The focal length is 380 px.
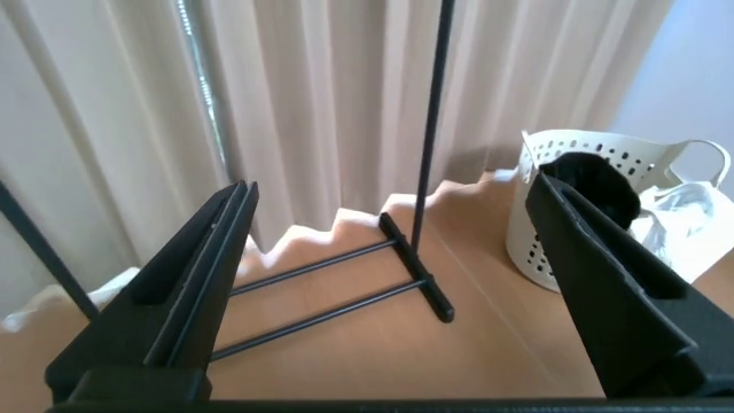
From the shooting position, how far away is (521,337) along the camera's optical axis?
0.937 meters

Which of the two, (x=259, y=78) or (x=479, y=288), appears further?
(x=479, y=288)

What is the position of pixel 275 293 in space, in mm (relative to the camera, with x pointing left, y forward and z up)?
(243, 1028, -239)

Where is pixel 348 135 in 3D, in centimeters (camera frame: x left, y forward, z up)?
(4.6, 104.9, 19.4)

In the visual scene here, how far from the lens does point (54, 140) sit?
0.739 metres

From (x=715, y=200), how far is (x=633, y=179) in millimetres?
282

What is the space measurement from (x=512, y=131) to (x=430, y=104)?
64.7cm

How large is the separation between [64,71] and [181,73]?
0.606ft

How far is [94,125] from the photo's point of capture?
2.356ft

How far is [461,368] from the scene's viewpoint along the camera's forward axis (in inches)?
34.51

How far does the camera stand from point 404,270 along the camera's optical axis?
1.091 metres

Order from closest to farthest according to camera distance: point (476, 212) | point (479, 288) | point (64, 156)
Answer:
point (64, 156), point (479, 288), point (476, 212)

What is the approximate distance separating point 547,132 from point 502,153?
0.928 feet

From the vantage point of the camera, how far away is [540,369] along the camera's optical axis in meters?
0.877

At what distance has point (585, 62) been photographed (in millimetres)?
1201

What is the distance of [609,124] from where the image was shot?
1.411 m

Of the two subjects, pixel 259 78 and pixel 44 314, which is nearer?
pixel 259 78

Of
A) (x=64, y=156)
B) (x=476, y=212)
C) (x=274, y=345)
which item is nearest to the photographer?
(x=64, y=156)

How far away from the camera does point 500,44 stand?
1.020 m

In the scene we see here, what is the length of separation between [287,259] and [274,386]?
0.373m

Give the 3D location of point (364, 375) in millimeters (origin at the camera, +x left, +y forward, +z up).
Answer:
(1, 861, -391)

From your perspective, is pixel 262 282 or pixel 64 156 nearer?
pixel 64 156

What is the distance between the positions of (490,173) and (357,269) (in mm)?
652
